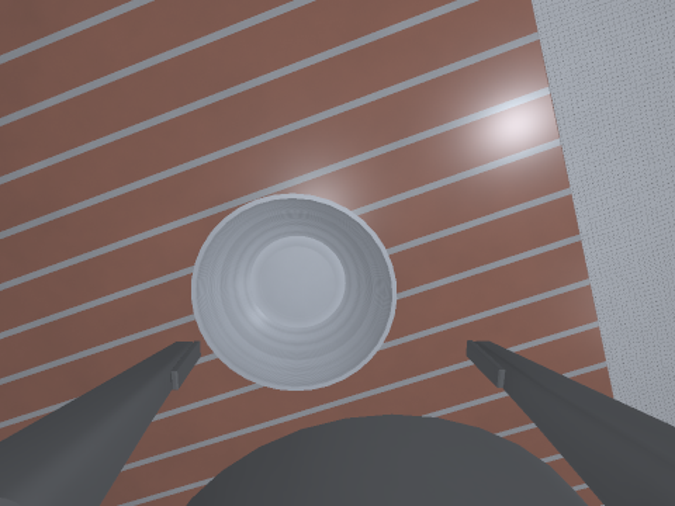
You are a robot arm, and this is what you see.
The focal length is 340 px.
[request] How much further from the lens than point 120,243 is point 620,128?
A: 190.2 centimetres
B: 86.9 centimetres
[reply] B
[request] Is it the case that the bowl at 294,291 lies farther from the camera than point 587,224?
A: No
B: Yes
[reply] A
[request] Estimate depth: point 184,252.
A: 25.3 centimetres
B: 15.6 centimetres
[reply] A
